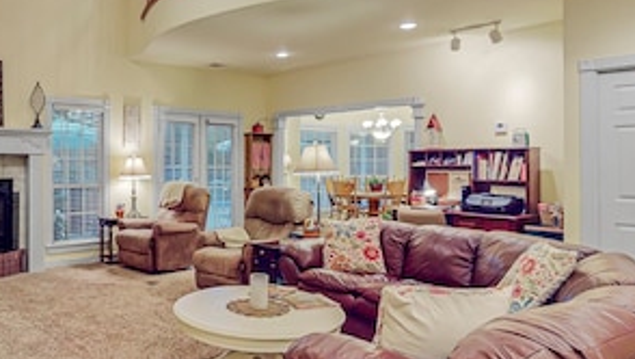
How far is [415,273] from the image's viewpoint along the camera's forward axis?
4.22 meters

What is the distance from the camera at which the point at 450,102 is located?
281 inches

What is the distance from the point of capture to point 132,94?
23.4 feet

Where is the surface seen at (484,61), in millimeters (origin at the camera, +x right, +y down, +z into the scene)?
(1792, -1350, 6845)

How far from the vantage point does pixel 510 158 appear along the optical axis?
649 cm

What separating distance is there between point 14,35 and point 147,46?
160cm

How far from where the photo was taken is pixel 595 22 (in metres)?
5.03

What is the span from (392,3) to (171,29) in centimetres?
227

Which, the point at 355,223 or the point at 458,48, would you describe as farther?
the point at 458,48

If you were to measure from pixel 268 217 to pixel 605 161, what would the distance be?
2926mm

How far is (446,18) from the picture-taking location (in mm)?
5771

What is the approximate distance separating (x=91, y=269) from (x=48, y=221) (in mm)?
797

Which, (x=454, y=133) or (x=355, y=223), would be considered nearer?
(x=355, y=223)

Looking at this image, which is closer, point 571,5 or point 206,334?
point 206,334

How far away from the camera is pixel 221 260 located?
5.01 m

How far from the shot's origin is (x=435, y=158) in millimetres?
7084

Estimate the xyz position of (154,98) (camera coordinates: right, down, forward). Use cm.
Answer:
(-231, -114, 739)

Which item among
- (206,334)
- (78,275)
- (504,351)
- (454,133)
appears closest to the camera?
(504,351)

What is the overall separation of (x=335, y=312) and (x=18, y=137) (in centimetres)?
453

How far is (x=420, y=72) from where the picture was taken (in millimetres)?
7338

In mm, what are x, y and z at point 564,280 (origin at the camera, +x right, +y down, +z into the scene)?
(1074, 455, 2862)

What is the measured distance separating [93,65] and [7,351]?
4.28 metres

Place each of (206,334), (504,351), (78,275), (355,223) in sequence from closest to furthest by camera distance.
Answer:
1. (504,351)
2. (206,334)
3. (355,223)
4. (78,275)
